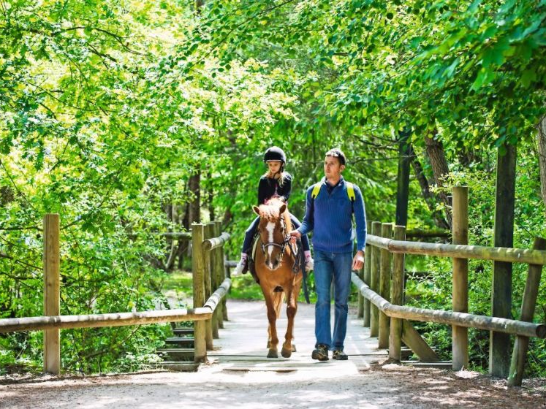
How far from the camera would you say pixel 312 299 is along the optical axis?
4196 centimetres

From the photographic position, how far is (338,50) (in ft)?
64.5

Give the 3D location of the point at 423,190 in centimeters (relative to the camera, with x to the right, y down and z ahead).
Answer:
(322, -31, 3222)

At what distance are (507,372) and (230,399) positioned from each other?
3.24 m

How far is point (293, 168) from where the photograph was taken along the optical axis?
35685 mm

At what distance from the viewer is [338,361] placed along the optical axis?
57.1 ft

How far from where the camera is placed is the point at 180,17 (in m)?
26.5

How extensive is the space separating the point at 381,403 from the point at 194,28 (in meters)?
8.61

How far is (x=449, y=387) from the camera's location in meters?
13.6

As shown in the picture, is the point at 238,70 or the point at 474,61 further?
the point at 238,70

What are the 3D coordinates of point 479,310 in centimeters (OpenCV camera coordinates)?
(269, 138, 1955)

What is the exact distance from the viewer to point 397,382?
46.8 feet

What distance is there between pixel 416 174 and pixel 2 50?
16.1 m

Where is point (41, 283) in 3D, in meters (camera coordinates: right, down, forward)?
(-3.38, 1.15, 22.05)

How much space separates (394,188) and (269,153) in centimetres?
2168

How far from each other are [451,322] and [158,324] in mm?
7782

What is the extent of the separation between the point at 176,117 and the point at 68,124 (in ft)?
7.62

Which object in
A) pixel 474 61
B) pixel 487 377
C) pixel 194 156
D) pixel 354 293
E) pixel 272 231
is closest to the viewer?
pixel 474 61

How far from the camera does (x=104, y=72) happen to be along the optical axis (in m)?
21.1

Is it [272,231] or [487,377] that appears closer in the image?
[487,377]

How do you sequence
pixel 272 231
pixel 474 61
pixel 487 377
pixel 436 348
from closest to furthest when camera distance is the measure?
1. pixel 474 61
2. pixel 487 377
3. pixel 272 231
4. pixel 436 348

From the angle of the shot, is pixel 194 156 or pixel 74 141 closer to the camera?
pixel 74 141

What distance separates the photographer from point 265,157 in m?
19.0
